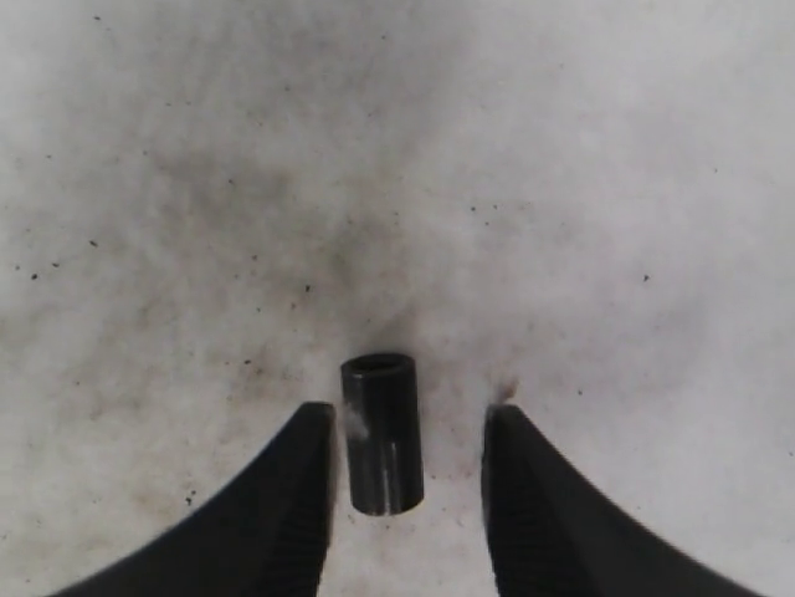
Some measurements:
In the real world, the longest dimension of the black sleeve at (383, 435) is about 0.037 metres.
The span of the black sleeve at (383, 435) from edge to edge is 0.017 metres.
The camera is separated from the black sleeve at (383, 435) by 0.143 metres.
